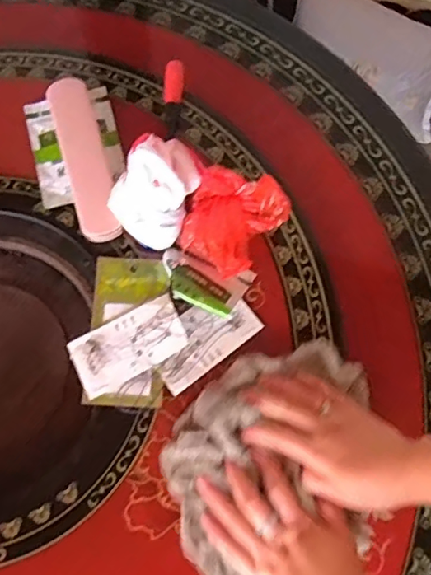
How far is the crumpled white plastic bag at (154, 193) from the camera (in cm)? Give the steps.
Edge pixels: (176, 139), (135, 240)
Real size ≈ 11.2 cm
Size in the image = √((176 − 135)² + (240 − 139)²) = 109 px
Focal length ≈ 550 px
Distance from the camera = focal length × real size ÷ size in the image = 550 × 11.2 ÷ 109 = 56.5 cm
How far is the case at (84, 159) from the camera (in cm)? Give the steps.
Edge pixels: (63, 78), (106, 242)
Real size ≈ 19.2 cm
Size in the image = √((106 − 63)² + (242 − 78)²) = 170 px
Distance from the camera = focal length × real size ÷ size in the image = 550 × 19.2 ÷ 170 = 62.1 cm
